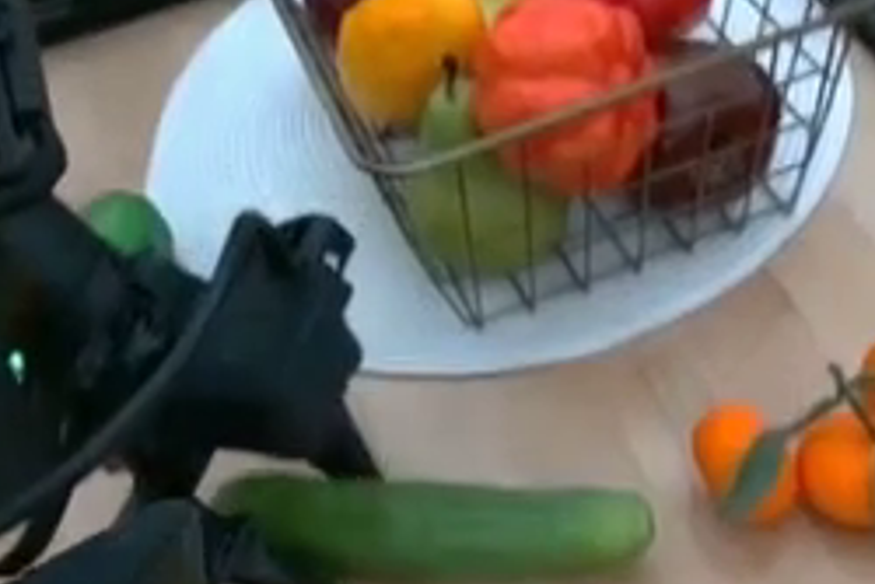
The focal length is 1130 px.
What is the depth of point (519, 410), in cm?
47.3
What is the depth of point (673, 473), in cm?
44.3
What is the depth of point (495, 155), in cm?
45.2
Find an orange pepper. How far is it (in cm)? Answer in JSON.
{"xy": [561, 57], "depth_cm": 41.6}
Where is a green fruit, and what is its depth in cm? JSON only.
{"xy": [484, 218], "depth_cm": 47.8}
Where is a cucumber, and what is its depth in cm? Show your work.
Pixel: (351, 529)
Endpoints: (430, 578), (435, 484)
Apparent size = sqrt((435 - 430)**2 + (578 - 484)**2) = 94 px
True size ~ 3.4 cm
Distance from the camera = focal length * true size / apparent size = 1130 * 3.4 / 94 = 40.9 cm
